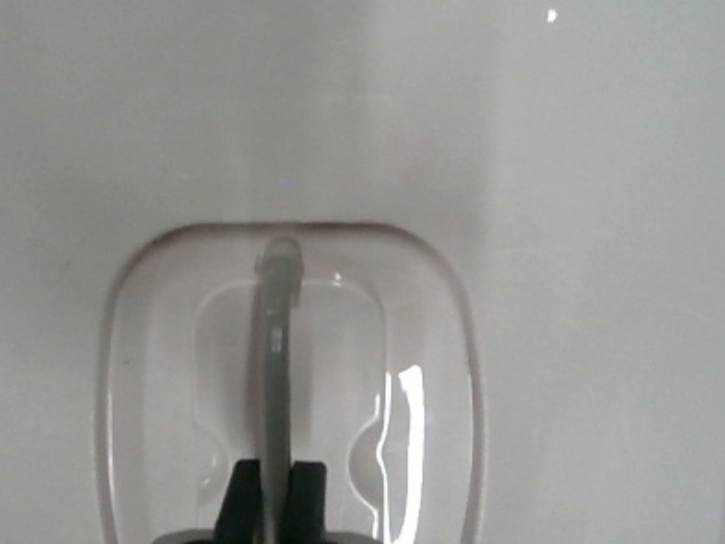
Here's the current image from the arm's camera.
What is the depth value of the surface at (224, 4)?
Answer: about 0.160 m
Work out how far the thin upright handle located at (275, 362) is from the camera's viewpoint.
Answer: about 0.170 m
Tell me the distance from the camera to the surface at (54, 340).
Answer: about 0.176 m
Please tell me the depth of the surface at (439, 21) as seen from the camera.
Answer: about 0.162 m
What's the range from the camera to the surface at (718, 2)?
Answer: about 0.165 m
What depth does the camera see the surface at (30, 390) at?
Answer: about 0.177 m
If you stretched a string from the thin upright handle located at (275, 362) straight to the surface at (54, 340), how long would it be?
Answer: about 0.057 m
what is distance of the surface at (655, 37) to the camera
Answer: about 0.165 m
